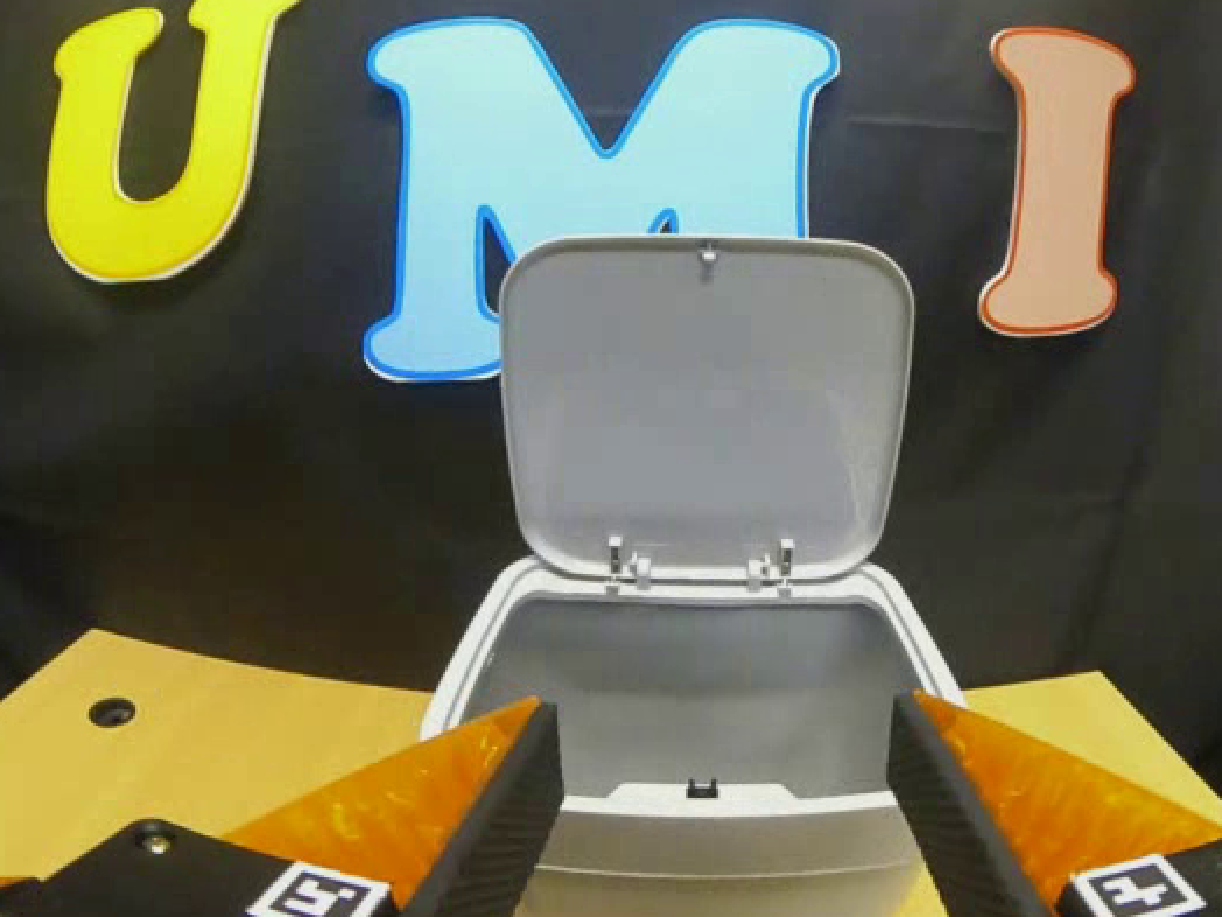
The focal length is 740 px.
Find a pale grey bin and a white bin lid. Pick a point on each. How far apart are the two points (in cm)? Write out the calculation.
Pale grey bin: pixel (719, 647), depth ~ 38.3 cm
White bin lid: pixel (707, 351), depth ~ 32.8 cm
Gap in the image plane ~ 17.7 cm
Depth gap = 38.3 - 32.8 = 5.5 cm
Straight-line distance = sqrt(gap in the image plane**2 + depth gap**2) = sqrt(17.7**2 + 5.5**2) = 18.5 cm
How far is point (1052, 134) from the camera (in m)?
0.52
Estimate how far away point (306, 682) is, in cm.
58.1
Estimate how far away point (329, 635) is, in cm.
57.3
